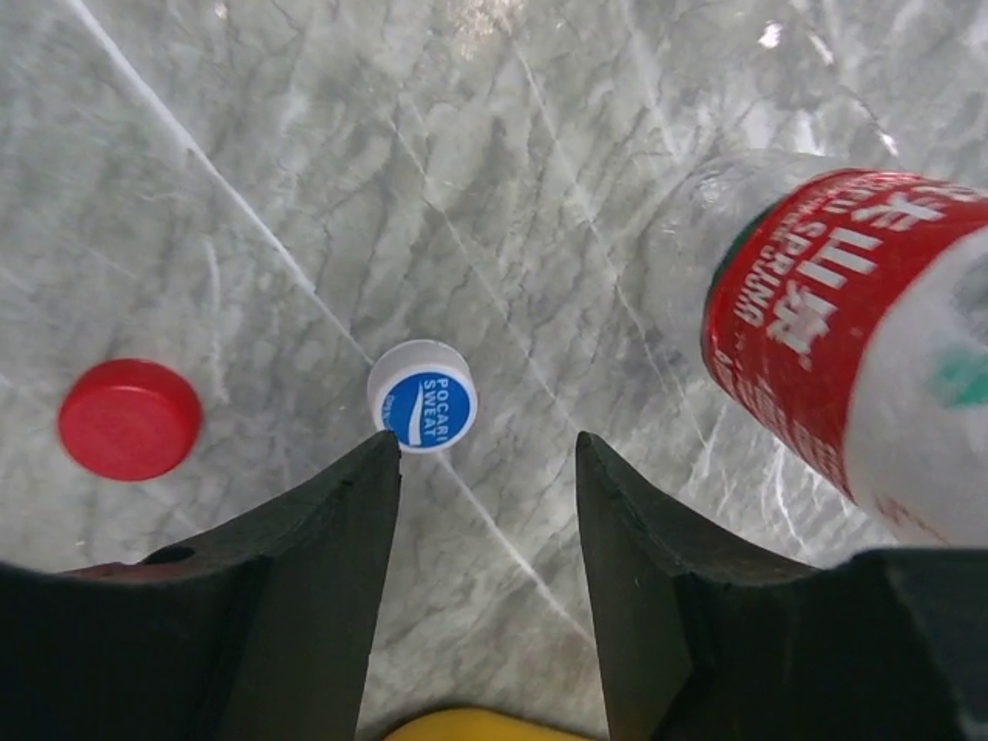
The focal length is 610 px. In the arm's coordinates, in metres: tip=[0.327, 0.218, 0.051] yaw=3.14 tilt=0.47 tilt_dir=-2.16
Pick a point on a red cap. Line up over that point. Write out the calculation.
Red cap: at (131, 412)
Where the gripper would land: (464, 395)
Offset right in the picture ≈ -0.084 m
Offset up in the picture ≈ 0.006 m (measured in the arm's xy plane; from this camera angle, the point appears below the landing spot)
Picture right, in the arm's axes = (cos(yaw), sin(yaw)) = (cos(3.14), sin(3.14)) = (-1.000, 0.002)
Picture up, in the arm's axes = (-sin(yaw), cos(yaw)) = (-0.002, -1.000)
Move = offset right × picture right + offset up × picture up = -0.084 × (-1.000, 0.002) + 0.006 × (-0.002, -1.000) = (0.084, -0.006) m
Target = tip + move = (0.327, 0.218) + (0.084, -0.006) = (0.411, 0.212) m
Distance to move = √(0.084² + (-0.006)²) = 0.084 m
Lined up to begin with (within 0.02 m)? 0.084 ≥ 0.02, so no
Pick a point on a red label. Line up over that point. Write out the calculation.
Red label: at (797, 304)
Where the gripper would land: (464, 395)
Offset right in the picture ≈ 0.054 m
Offset up in the picture ≈ 0.043 m
Picture right, in the arm's axes = (cos(yaw), sin(yaw)) = (cos(3.14), sin(3.14)) = (-1.000, 0.002)
Picture up, in the arm's axes = (-sin(yaw), cos(yaw)) = (-0.002, -1.000)
Move = offset right × picture right + offset up × picture up = 0.054 × (-1.000, 0.002) + 0.043 × (-0.002, -1.000) = (-0.054, -0.043) m
Target = tip + move = (0.327, 0.218) + (-0.054, -0.043) = (0.273, 0.175) m
Distance to move = √((-0.054)² + (-0.043)²) = 0.069 m
Lined up to begin with (within 0.02 m)? 0.069 ≥ 0.02, so no
